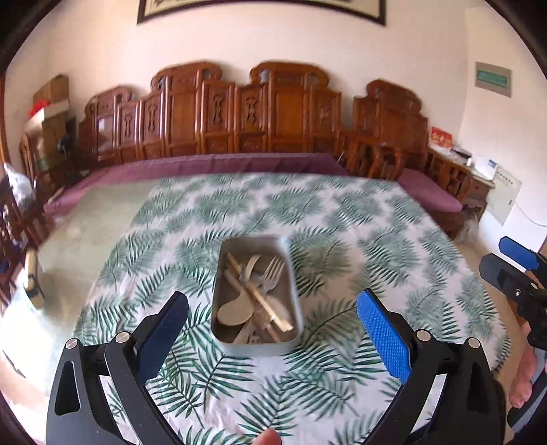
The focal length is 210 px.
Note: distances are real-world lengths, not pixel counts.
How far would I have to move to get from the point at (355, 109) to the point at (311, 55) in a straight line? Reply in plain English.
approx 49.4 cm
How far into the scene is the point at (305, 66), counting from the camera? Reply in plain English.
104.7 cm from the camera.
What depth would a depth sensor at the camera report for the point at (295, 363)? Reply in plain English.
About 26.1 cm.
Can you tell me whether the point at (207, 141) or the point at (281, 385) is closer to the camera? Reply in plain English.
The point at (281, 385), I think.
What is the direct line distance between the point at (295, 363) and the point at (305, 66)? Reply in plain English.
Roughly 150.5 cm in a straight line.
The point at (311, 55): how much farther than the point at (193, 350)? Reply in plain English.
Approximately 76.3 cm.
